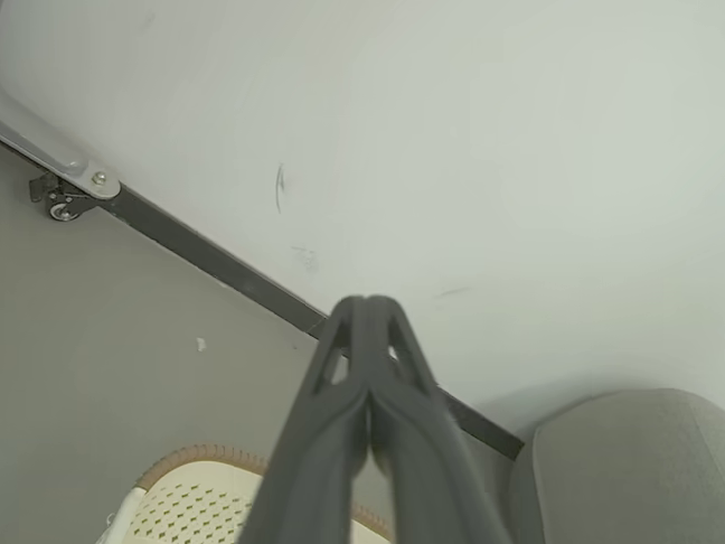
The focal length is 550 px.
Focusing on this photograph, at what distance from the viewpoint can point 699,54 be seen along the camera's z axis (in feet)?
1.618

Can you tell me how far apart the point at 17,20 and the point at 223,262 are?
0.345m

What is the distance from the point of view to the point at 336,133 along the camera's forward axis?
0.589m

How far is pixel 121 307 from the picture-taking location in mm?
617

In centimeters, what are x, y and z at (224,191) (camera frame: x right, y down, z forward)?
(-16.3, -9.4, 65.2)

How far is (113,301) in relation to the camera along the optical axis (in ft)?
2.011

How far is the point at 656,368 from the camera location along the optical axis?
0.755 m

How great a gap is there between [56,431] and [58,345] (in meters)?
0.087

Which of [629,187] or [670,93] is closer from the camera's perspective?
[670,93]

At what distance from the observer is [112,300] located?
24.20 inches

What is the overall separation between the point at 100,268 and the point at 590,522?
635 millimetres

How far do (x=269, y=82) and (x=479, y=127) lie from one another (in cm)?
22.3

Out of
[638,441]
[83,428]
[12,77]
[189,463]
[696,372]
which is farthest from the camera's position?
[696,372]

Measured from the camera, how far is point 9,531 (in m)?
0.438

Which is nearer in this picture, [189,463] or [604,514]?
[189,463]

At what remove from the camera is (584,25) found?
19.29 inches

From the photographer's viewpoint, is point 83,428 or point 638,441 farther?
point 638,441

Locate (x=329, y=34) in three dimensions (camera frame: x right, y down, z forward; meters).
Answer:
(-0.032, -0.231, 0.523)

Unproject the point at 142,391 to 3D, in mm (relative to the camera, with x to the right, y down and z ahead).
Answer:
(-225, 122, 578)

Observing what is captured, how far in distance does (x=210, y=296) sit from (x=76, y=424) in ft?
0.759

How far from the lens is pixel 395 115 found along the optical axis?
56.9cm

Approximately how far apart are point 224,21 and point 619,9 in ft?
1.220

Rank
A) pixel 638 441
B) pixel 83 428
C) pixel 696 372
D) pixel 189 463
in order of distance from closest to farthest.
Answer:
pixel 189 463
pixel 83 428
pixel 638 441
pixel 696 372
